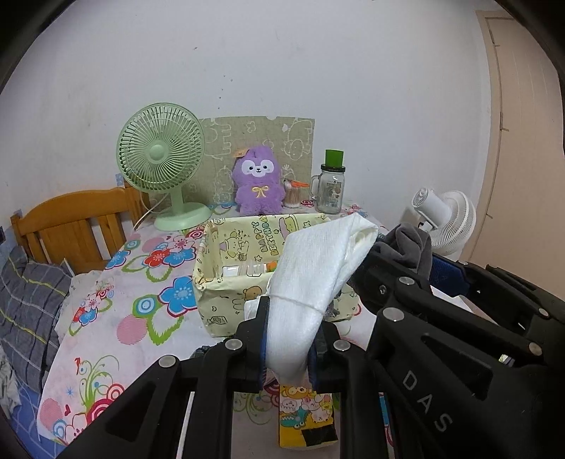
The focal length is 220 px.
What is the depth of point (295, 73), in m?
0.522
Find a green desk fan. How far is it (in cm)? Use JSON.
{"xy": [159, 153], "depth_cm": 37.6}
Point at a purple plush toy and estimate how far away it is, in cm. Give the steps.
Pixel: (256, 174)
Edges: (235, 184), (280, 178)
Apparent size = sqrt((280 - 235)^2 + (184 - 178)^2) = 45 px
Physical size: about 12.7 cm
Depth = focal length * physical size / apparent size = 220 * 12.7 / 45 = 62.1 cm
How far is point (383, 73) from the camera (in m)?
0.542
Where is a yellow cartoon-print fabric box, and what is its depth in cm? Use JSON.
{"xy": [240, 241], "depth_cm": 34.8}
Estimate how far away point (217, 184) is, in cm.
66.1
